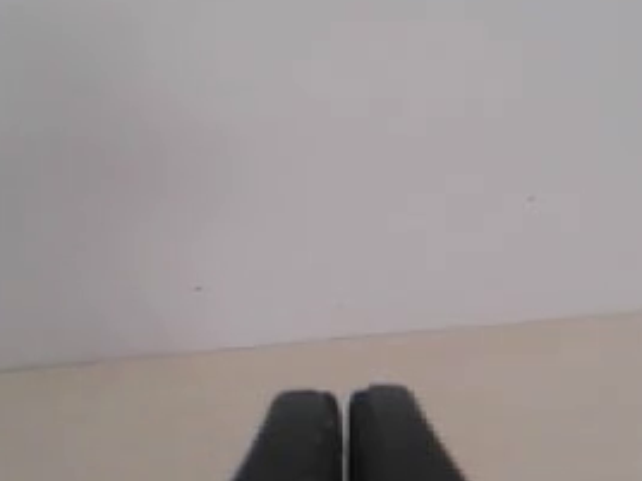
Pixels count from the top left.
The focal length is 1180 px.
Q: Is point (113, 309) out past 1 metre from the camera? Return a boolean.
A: false
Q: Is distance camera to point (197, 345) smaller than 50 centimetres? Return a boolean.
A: false
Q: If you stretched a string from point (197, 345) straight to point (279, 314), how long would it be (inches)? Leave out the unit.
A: 2.1
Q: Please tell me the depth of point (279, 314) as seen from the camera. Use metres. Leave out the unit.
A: 0.715
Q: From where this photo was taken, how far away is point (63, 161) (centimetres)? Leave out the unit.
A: 67.6
